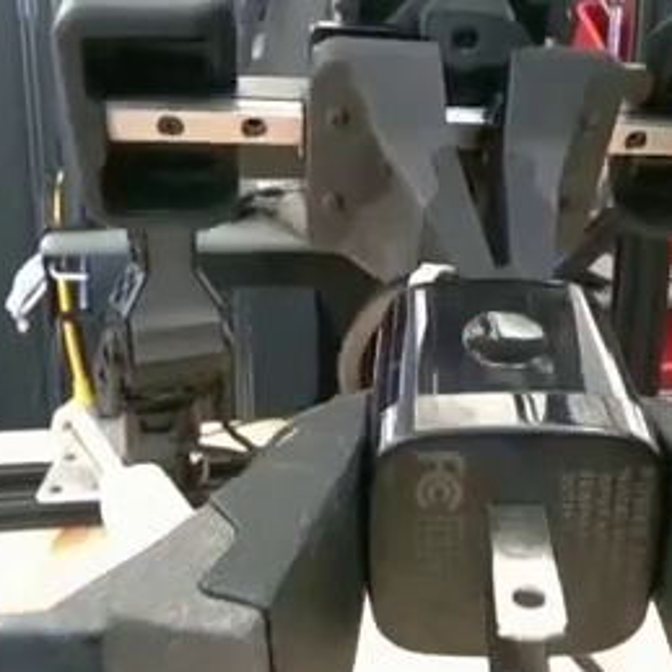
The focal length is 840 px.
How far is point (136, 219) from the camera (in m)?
0.21
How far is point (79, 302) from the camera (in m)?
1.00
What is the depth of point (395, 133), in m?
0.18
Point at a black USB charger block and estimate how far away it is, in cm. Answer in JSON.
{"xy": [502, 460], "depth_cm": 8.5}
